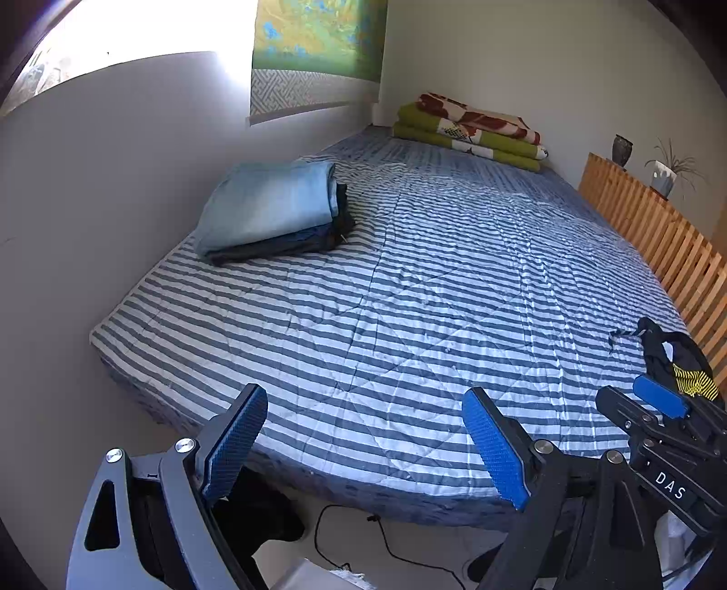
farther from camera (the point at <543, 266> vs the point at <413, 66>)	point at <413, 66>
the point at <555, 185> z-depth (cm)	124.1
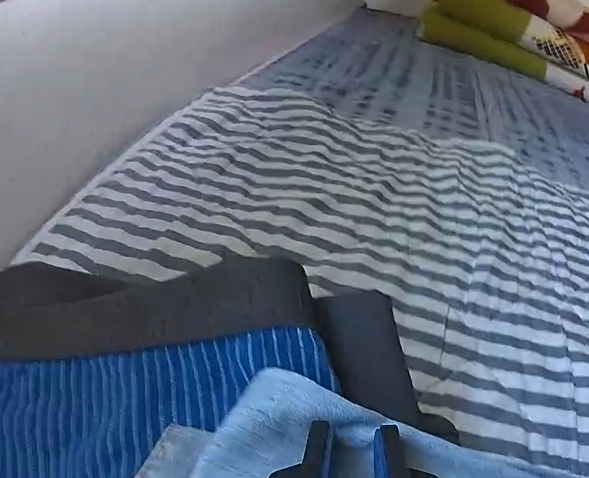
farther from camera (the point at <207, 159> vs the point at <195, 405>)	point at <207, 159>
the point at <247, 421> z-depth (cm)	11.4
